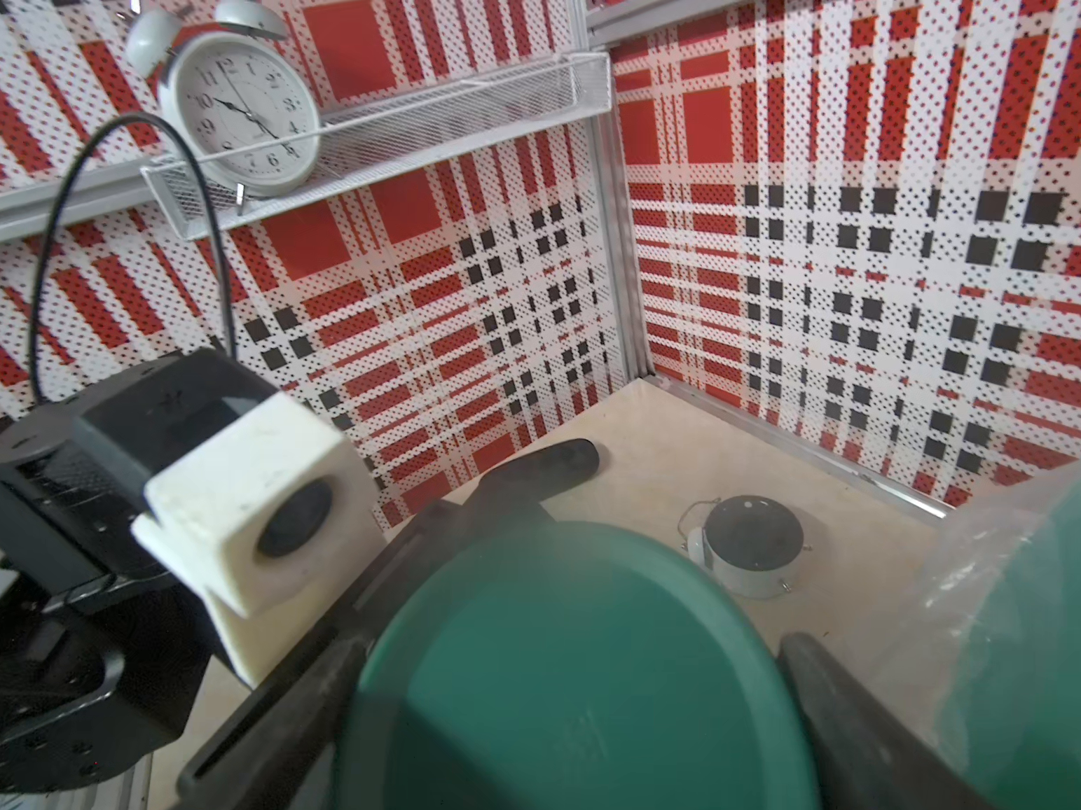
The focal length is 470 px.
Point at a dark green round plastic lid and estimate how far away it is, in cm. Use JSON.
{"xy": [571, 701], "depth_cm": 7.4}
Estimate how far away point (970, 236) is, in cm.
39.1
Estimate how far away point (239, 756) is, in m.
0.065
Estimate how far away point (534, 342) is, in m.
0.730
